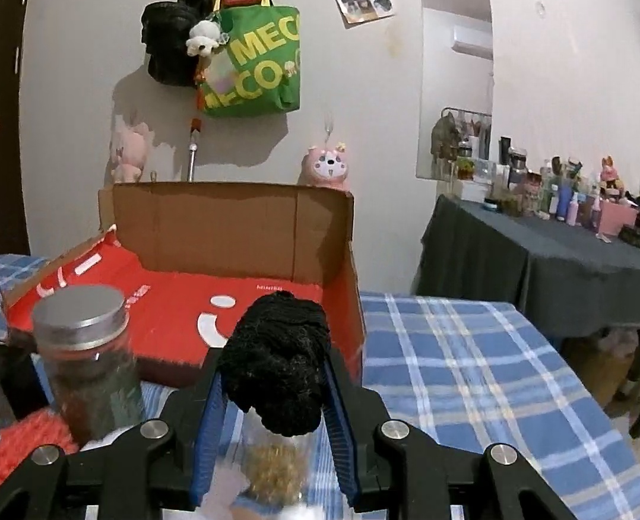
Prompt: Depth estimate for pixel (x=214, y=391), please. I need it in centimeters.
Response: The depth is 8.9 cm.

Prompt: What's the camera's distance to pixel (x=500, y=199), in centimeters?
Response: Pixel (x=500, y=199) sits about 114.3 cm away.

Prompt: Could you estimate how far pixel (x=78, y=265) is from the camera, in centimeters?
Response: Estimated at 41.1 cm.

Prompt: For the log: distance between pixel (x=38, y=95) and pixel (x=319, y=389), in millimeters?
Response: It's about 1821 mm.

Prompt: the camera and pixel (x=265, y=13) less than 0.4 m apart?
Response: No

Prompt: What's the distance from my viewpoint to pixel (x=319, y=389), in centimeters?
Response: 10.5 cm from the camera.

